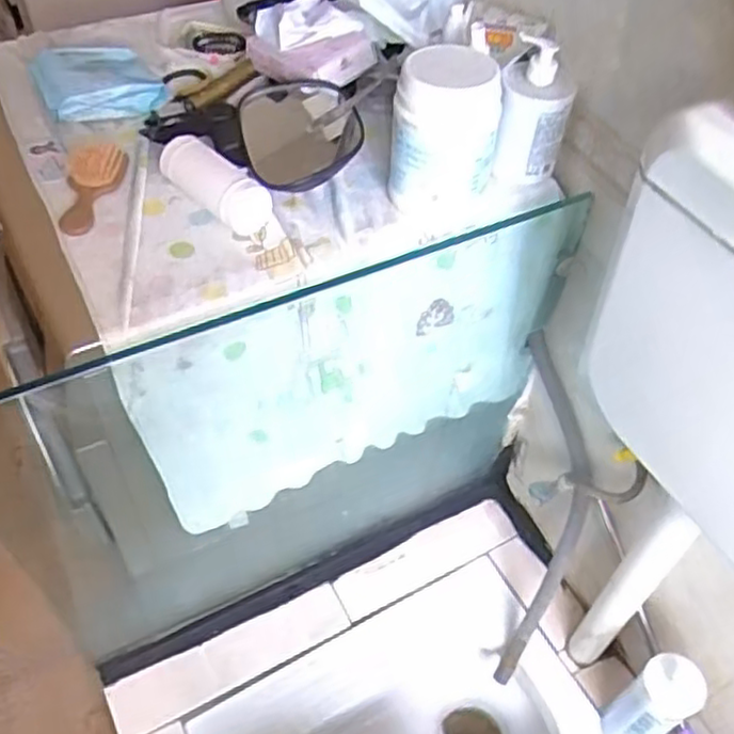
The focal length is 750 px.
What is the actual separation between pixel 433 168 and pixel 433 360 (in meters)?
0.291

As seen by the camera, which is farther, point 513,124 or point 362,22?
point 362,22

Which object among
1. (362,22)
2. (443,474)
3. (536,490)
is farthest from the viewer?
(443,474)

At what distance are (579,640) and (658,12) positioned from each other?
855 millimetres

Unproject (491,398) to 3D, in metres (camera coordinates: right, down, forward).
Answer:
(0.187, 0.047, 1.134)

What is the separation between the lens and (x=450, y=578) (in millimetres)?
1284

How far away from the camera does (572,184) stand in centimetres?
88.2

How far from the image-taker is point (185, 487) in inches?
36.00

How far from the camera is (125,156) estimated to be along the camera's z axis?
861 millimetres

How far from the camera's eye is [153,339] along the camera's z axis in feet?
2.330

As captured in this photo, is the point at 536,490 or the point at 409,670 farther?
the point at 409,670

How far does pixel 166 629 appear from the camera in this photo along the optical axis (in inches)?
47.16

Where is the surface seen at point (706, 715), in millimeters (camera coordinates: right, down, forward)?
(464, 476, 1028)

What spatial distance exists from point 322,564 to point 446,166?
2.440ft

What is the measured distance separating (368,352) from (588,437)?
0.346 m

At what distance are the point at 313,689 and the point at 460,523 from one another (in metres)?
0.382

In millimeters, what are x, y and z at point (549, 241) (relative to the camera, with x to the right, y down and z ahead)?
(221, -151, 908)

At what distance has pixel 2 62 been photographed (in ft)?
3.303

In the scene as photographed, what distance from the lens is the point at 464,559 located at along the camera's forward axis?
1.306 m

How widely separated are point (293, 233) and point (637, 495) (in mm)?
534

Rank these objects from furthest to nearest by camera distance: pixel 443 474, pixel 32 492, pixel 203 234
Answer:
pixel 32 492 > pixel 443 474 > pixel 203 234

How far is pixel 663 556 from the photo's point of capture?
0.907 m

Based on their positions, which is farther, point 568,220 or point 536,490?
point 536,490
